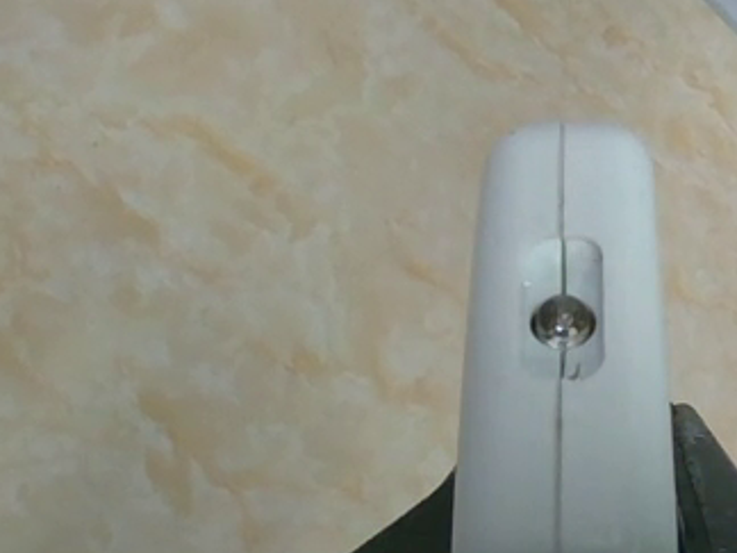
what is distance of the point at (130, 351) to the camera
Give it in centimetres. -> 41.2 cm.
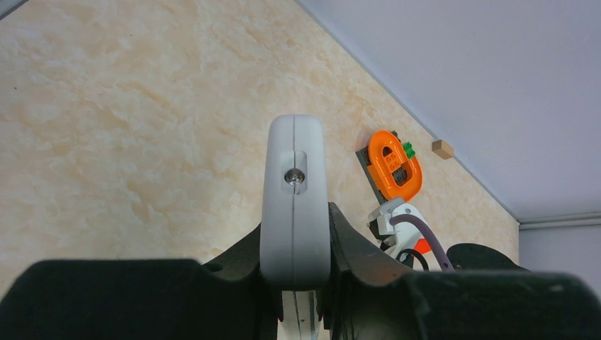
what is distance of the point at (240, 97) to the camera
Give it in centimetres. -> 44.7 cm.
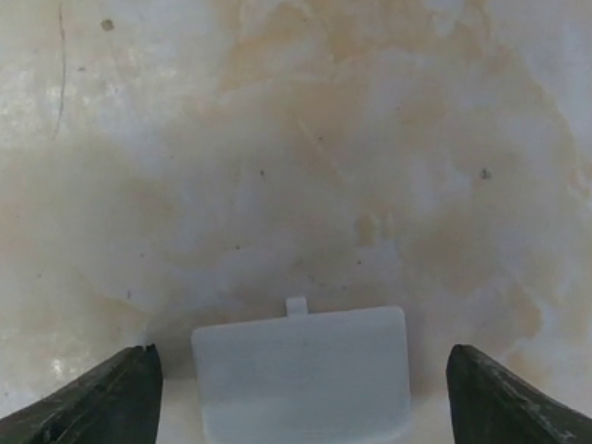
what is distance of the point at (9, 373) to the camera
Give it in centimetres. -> 14.9 cm.
